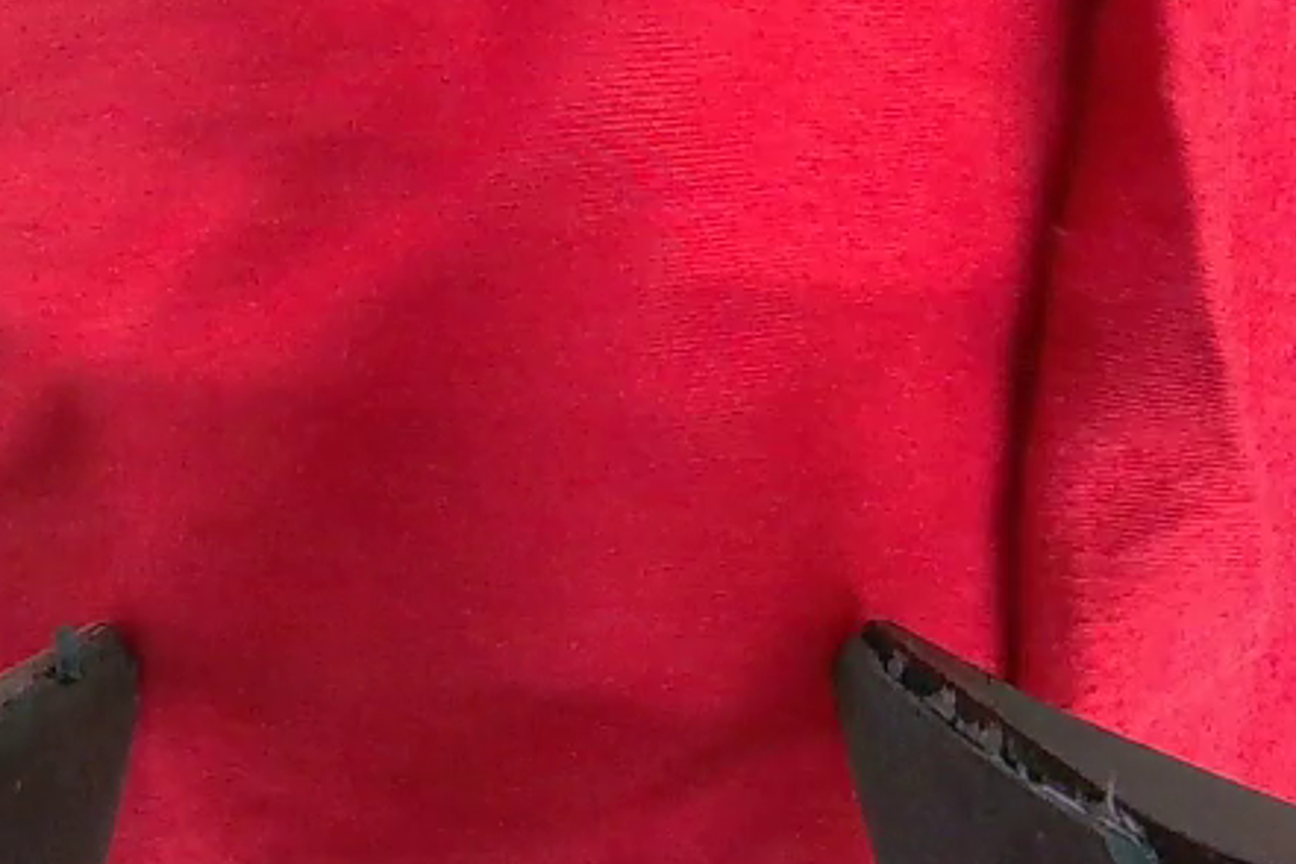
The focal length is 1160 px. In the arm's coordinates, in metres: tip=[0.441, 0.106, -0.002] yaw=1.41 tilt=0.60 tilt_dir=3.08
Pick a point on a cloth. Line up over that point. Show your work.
Cloth: pixel (489, 248)
Going straight down, the gripper lands at: (483, 650)
Offset right in the picture ≈ 0.002 m
Offset up in the picture ≈ 0.051 m
Picture right, in the arm's axes = (cos(yaw), sin(yaw)) = (cos(1.41), sin(1.41)) = (0.160, 0.987)
Picture up, in the arm's axes = (-sin(yaw), cos(yaw)) = (-0.987, 0.160)
Move = offset right × picture right + offset up × picture up = 0.002 × (0.160, 0.987) + 0.051 × (-0.987, 0.160) = (-0.050, 0.010) m
New position = tip + move = (0.441, 0.106) + (-0.050, 0.010) = (0.391, 0.116) m
Distance to move = √((-0.050)² + 0.010²) = 0.051 m
Lined up to begin with (within 0.02 m)? 0.051 ≥ 0.02, so no
